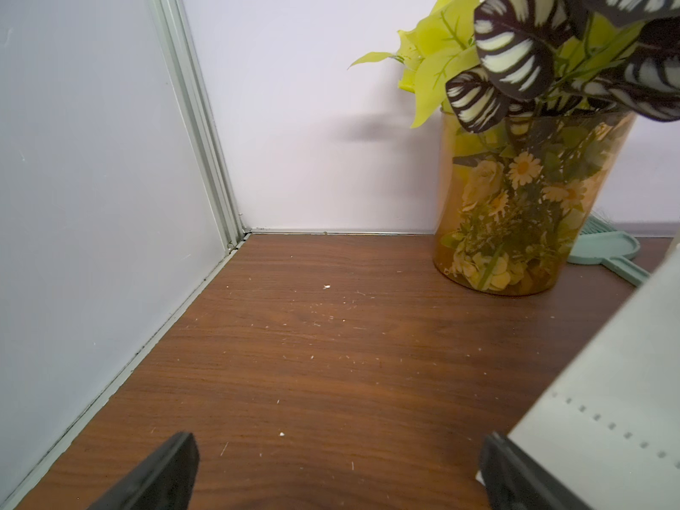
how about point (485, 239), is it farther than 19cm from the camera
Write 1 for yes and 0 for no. 1
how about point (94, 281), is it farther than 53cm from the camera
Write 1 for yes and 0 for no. 0
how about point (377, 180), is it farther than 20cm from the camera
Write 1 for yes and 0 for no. 1
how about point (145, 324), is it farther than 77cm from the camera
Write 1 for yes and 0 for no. 0
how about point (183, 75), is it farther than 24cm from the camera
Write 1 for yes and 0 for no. 1
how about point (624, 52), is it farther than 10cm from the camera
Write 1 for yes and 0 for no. 1
